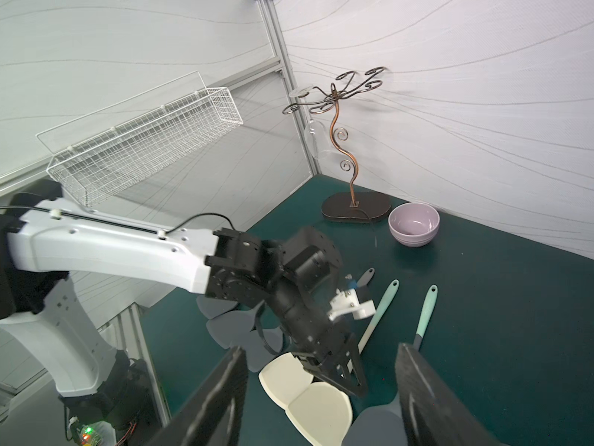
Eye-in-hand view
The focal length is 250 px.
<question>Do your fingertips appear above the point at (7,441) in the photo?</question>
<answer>yes</answer>
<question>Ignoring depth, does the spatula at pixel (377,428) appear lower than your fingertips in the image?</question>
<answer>yes</answer>
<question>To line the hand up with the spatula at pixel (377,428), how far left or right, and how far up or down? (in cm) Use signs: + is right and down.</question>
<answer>9.0, 35.6</answer>
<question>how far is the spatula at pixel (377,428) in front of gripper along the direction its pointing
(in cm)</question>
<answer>14.8</answer>
